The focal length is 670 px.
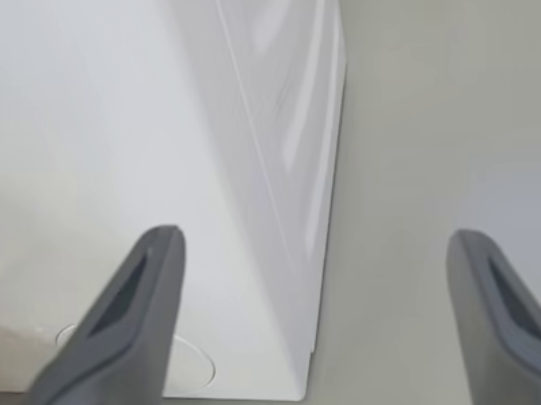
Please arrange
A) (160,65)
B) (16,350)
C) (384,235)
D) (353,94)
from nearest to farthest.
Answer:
(160,65) → (16,350) → (384,235) → (353,94)

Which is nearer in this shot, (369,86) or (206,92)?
(206,92)

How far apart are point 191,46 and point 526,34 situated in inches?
21.52

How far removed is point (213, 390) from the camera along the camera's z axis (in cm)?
48.0

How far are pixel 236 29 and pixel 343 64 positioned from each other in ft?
1.300

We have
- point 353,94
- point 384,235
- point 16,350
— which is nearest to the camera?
point 16,350

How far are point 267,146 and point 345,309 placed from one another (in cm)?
20.6

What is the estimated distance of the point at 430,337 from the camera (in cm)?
50.0

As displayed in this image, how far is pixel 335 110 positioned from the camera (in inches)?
24.30

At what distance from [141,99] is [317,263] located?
27.5 cm

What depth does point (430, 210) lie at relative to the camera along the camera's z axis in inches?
22.53

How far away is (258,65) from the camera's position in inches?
13.69

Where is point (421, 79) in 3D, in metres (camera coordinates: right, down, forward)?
(0.161, -0.131, 0.686)

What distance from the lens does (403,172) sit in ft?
1.995

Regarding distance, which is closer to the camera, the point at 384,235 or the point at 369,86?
the point at 384,235

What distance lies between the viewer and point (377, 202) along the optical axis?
1.940 ft

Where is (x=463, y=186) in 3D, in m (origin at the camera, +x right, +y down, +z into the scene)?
(0.172, -0.015, 0.583)

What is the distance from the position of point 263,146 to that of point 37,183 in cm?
11.7

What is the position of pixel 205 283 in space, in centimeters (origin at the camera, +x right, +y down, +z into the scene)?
(-3.4, 4.4, 37.2)

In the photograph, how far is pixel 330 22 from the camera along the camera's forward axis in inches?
23.22

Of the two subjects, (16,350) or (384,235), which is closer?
(16,350)

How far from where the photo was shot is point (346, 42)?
2.472 feet

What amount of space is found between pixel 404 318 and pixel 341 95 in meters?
0.246
